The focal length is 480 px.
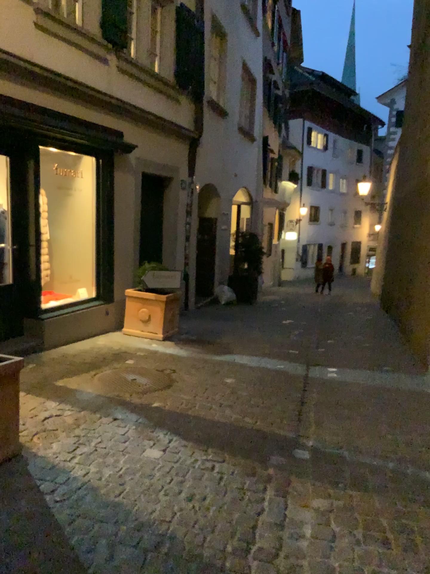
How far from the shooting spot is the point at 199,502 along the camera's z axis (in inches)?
93.1

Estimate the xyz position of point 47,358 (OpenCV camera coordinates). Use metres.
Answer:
(-1.59, 0.74, 4.55)

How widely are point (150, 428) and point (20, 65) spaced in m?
3.39

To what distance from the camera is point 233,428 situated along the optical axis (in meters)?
3.29

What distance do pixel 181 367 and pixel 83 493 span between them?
7.63 ft

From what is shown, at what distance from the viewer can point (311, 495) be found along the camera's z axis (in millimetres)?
2492

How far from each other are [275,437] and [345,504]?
0.81 metres

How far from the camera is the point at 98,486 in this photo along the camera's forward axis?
2.41m

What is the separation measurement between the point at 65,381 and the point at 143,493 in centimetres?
181

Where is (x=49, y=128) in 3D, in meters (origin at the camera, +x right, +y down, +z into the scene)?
(-1.60, -1.48, 4.64)

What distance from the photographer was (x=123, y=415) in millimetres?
3367

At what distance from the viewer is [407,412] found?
3.76 meters

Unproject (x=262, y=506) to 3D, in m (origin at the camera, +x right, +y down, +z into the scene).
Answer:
(0.24, 1.12, 2.37)

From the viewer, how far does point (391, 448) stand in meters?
3.09

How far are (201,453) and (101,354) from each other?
2.24 m

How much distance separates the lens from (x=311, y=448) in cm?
306

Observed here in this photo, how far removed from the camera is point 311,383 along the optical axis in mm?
4410

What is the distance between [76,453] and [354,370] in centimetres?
309
